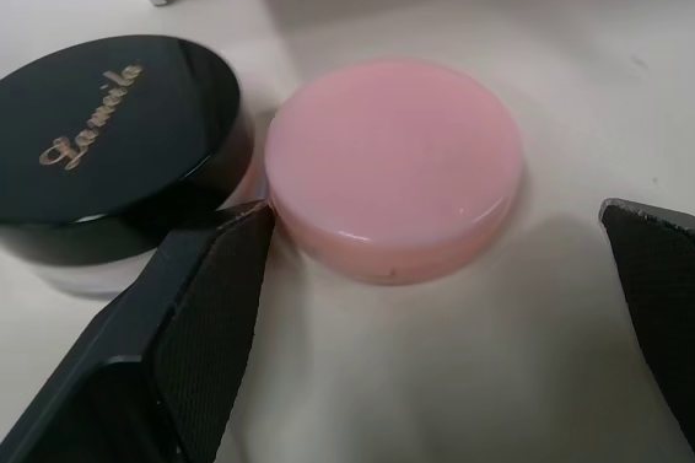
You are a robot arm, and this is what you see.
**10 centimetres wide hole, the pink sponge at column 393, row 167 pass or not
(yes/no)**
Yes.

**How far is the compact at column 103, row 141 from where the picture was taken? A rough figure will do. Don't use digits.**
Nine centimetres.

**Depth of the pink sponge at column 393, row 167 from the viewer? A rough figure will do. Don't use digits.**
Nine centimetres.

